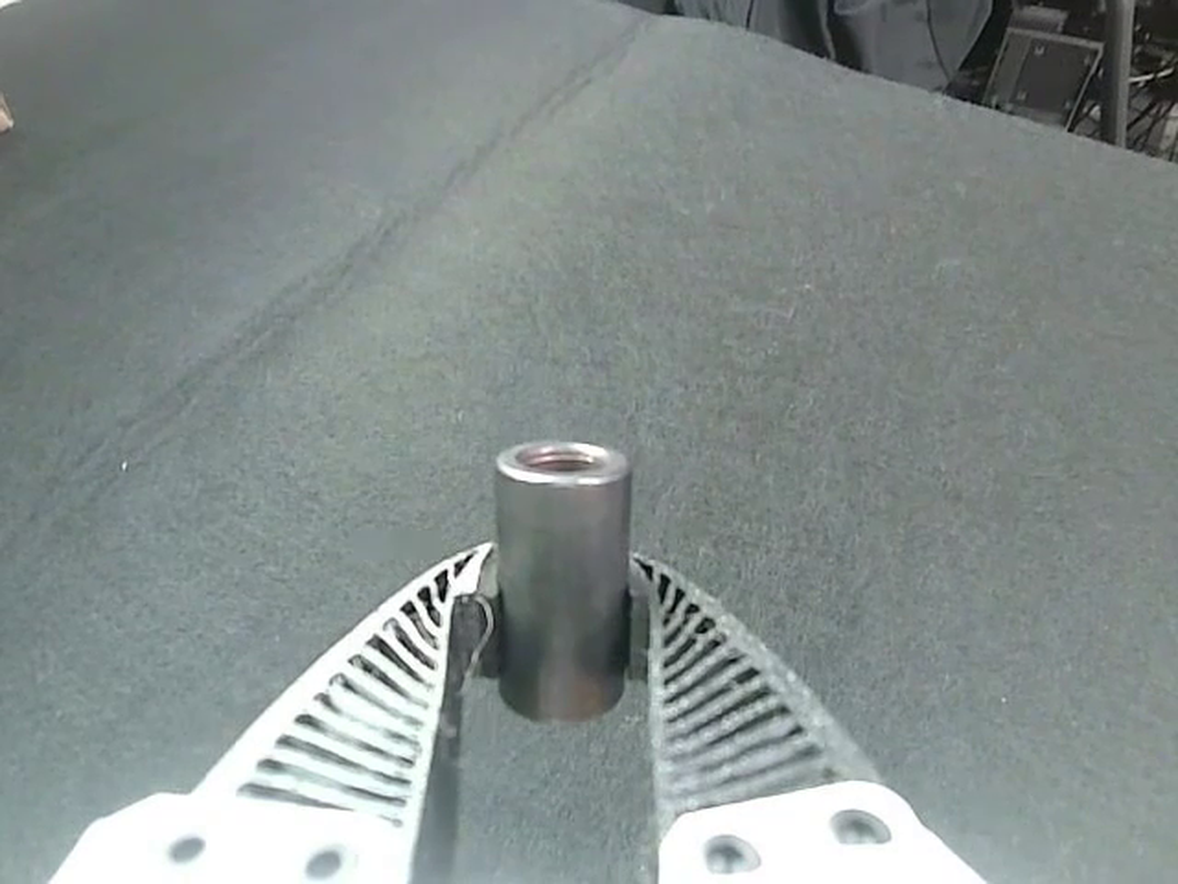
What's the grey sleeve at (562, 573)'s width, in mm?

Roughly 19 millimeters.

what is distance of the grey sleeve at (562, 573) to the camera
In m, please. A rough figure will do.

Roughly 0.12 meters from the viewpoint.

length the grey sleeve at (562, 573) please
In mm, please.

Estimated 41 millimeters.

